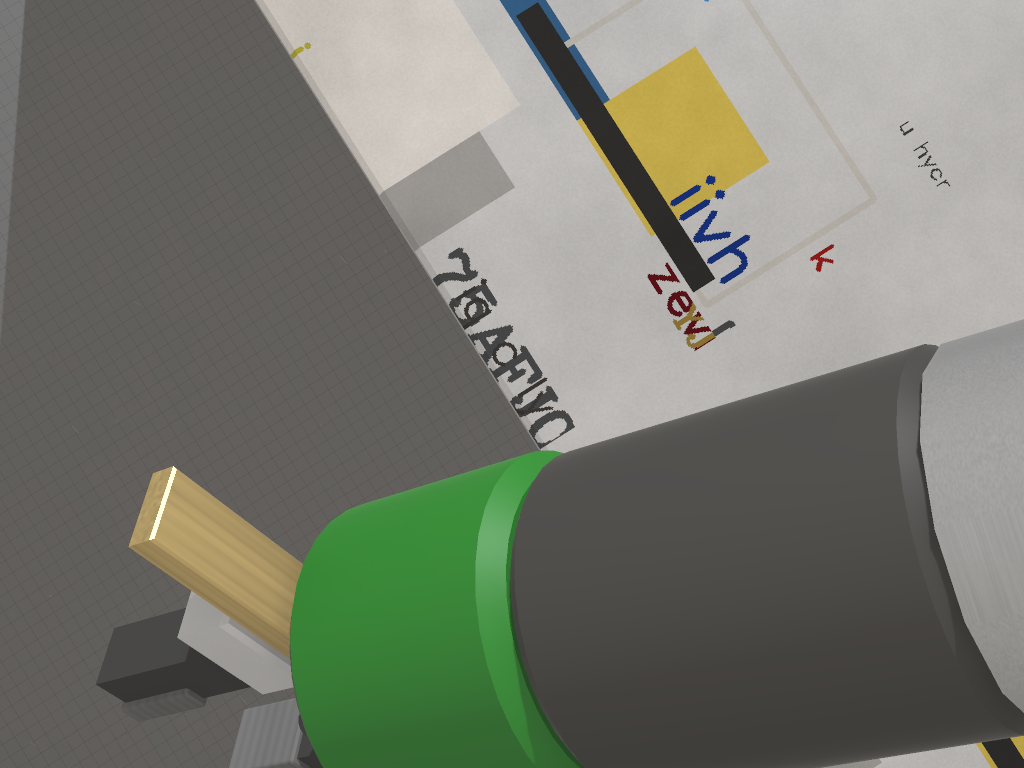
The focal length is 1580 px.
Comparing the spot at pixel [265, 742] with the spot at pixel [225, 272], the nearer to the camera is the spot at pixel [265, 742].
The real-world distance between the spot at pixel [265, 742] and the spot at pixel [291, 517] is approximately 1.09 meters.
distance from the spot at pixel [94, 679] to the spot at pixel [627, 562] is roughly 1.24 meters
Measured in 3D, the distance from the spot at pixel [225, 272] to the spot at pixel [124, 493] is 0.22 meters.
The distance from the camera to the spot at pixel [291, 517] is 1.40 meters.
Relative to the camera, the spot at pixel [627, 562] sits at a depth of 0.24 meters.
